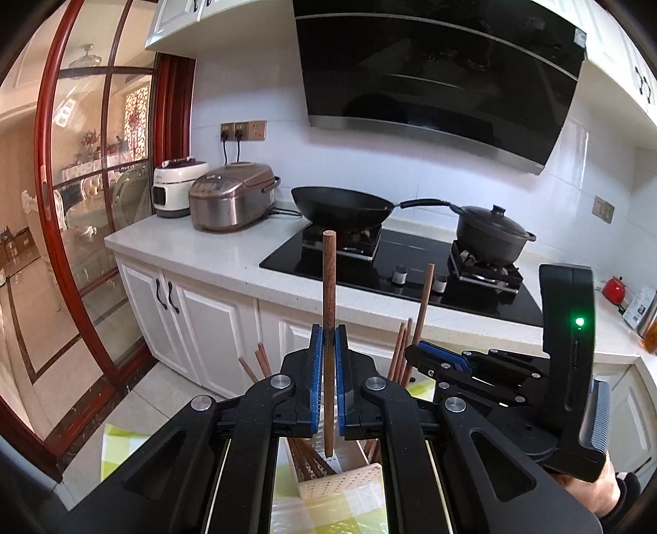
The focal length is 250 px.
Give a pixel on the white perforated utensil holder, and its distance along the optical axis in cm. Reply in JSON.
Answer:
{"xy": [341, 485], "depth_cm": 22.1}

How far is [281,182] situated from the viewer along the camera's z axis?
1.056 m

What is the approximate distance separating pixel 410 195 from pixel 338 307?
63.4cm

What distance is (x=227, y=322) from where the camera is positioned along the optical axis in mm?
700

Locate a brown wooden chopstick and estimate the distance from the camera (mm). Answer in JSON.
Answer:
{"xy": [329, 284], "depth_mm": 119}

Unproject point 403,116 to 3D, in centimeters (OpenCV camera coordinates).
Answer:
(24.1, -51.7, 70.3)

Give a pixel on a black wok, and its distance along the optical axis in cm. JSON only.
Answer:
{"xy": [341, 208], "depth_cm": 60.8}

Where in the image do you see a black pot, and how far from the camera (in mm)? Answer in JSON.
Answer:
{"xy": [493, 234], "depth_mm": 559}

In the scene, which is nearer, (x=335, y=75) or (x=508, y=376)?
(x=508, y=376)

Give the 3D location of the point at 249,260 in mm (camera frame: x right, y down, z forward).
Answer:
(-218, -30, 656)

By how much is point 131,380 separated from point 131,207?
3.118 ft

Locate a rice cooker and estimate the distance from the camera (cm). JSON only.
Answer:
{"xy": [232, 197], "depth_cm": 75.8}

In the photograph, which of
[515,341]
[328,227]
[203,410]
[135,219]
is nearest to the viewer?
[203,410]

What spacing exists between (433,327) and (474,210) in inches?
14.76

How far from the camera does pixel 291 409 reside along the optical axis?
7.0 cm

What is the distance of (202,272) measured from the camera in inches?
23.69

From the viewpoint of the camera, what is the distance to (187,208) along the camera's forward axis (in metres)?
0.940

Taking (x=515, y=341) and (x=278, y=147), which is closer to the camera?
(x=515, y=341)

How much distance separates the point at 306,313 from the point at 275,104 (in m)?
0.901

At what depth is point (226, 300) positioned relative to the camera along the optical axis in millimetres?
656

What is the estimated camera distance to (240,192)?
77.1 cm

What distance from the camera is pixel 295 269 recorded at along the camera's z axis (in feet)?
2.045

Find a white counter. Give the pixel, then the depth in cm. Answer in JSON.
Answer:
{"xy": [197, 247], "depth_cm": 71.1}
